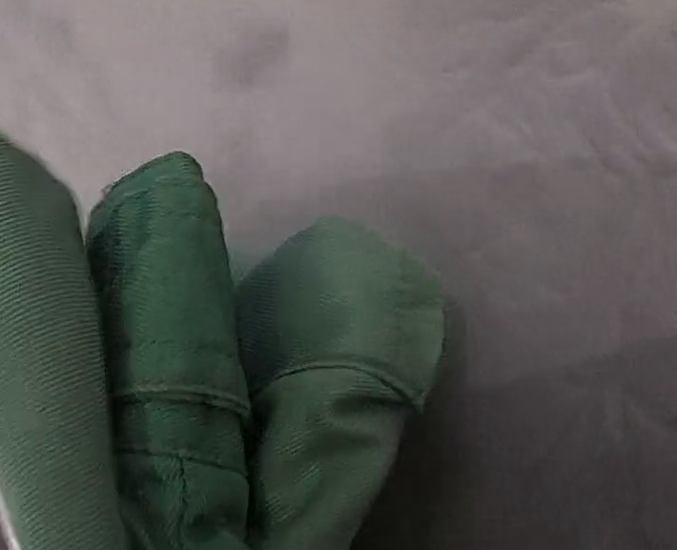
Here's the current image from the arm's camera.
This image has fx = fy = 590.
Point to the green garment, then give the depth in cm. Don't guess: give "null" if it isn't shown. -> (174, 399), 7.8 centimetres
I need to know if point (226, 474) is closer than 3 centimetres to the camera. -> Nope
